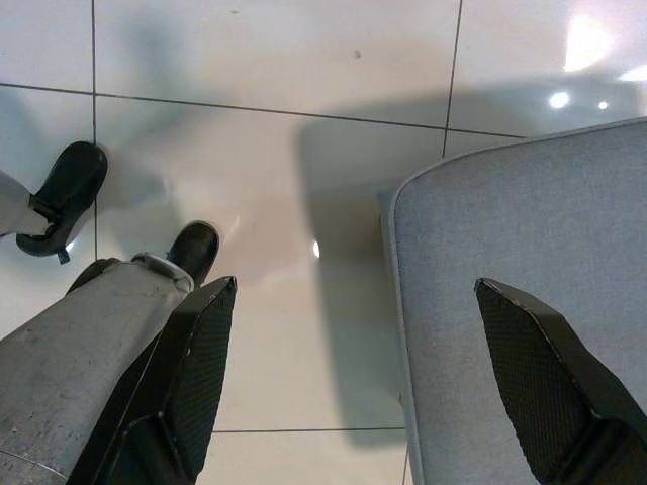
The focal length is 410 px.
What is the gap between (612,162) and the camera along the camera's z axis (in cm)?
37.8

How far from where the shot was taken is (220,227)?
2.112ft

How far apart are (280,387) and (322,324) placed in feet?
0.442

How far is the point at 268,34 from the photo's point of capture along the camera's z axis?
599mm

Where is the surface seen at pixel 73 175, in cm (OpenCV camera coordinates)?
(-35.5, -8.8, 57.3)

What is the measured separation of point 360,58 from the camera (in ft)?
2.047

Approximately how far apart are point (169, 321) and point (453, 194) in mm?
309

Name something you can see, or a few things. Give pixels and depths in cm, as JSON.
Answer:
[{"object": "grey cushion", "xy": [465, 222], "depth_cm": 35.7}]

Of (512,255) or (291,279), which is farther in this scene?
(291,279)

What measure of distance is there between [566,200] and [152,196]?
1.798 ft

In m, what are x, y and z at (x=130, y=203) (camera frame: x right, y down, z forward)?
(-0.297, -0.052, 0.623)

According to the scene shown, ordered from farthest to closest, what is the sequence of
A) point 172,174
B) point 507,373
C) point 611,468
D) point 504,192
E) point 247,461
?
1. point 247,461
2. point 172,174
3. point 504,192
4. point 507,373
5. point 611,468

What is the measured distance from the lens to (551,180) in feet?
1.198

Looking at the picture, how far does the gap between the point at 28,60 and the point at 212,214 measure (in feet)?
1.077

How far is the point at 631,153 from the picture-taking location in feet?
1.260

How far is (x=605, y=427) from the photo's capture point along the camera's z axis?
66mm

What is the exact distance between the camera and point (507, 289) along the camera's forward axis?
103 millimetres

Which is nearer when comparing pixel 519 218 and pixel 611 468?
pixel 611 468
